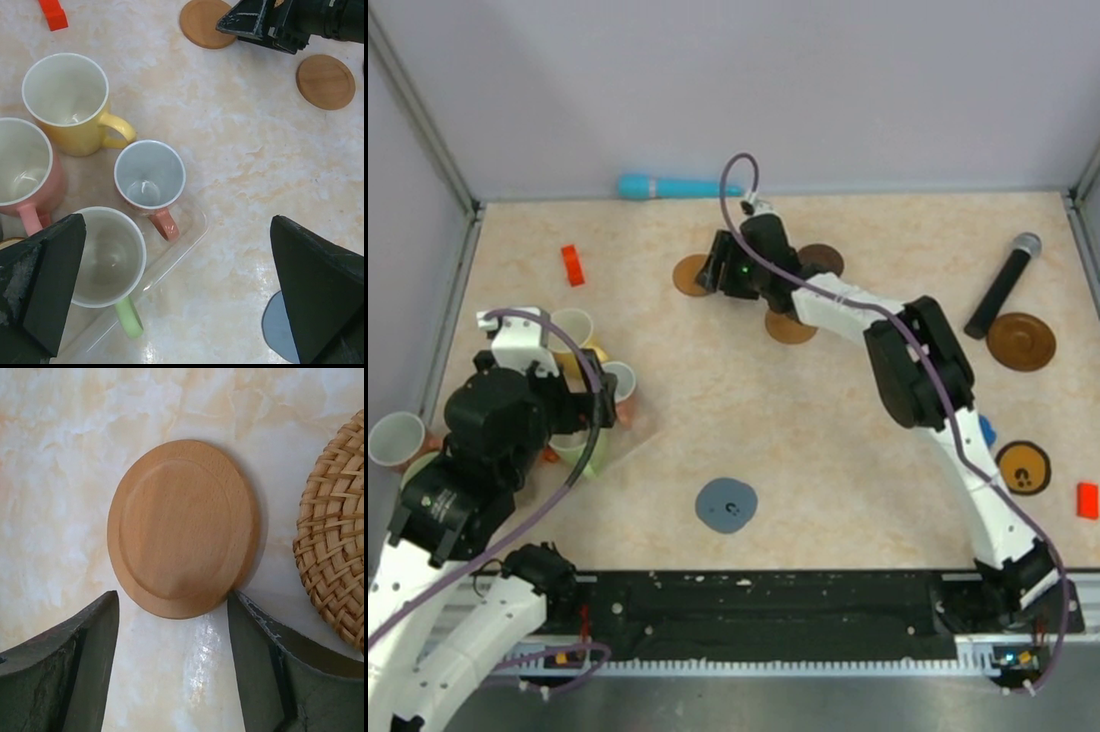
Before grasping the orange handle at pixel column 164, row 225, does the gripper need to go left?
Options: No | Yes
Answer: Yes
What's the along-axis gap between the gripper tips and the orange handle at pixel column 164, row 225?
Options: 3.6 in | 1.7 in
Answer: 3.6 in
